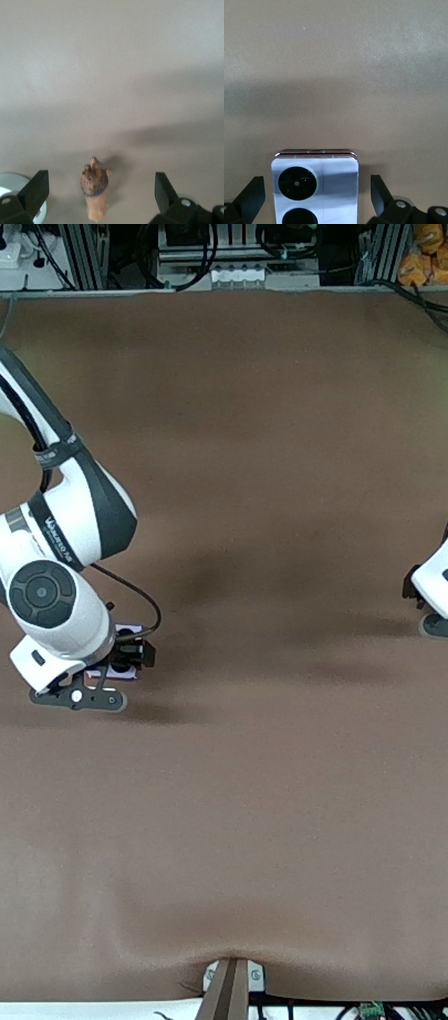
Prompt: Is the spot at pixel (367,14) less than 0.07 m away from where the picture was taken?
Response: No.

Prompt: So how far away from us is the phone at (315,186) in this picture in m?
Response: 0.148

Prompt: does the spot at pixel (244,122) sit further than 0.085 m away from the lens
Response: Yes.

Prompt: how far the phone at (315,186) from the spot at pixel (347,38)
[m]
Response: 0.123

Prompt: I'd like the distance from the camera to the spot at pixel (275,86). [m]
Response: 0.148

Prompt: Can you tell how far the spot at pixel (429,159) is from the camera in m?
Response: 0.165

